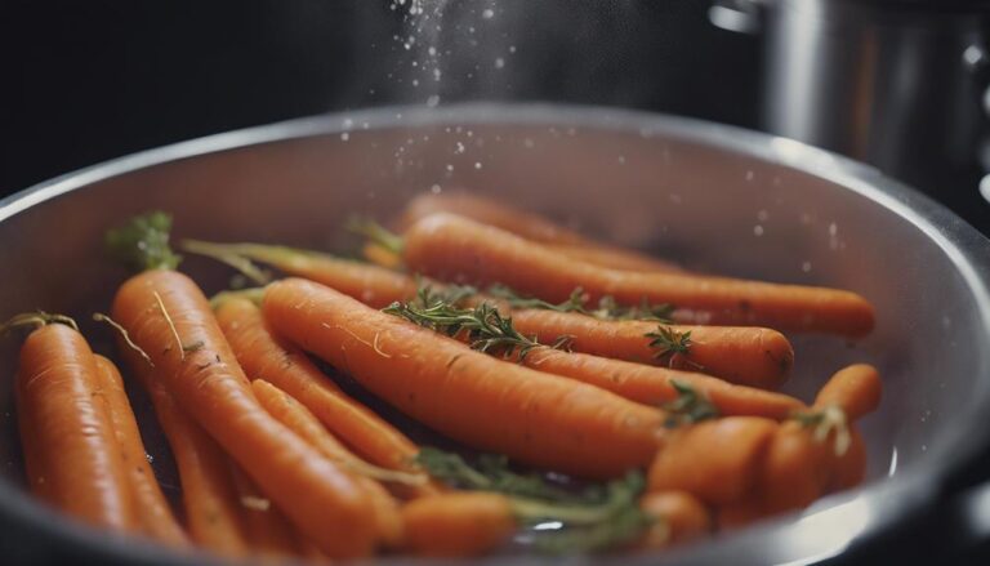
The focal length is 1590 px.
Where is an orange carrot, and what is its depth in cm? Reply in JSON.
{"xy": [628, 288], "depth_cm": 55.6}
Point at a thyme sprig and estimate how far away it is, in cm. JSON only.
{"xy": [551, 502], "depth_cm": 43.2}
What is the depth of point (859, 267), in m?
0.549
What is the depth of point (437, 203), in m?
0.618
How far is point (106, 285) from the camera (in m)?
0.573
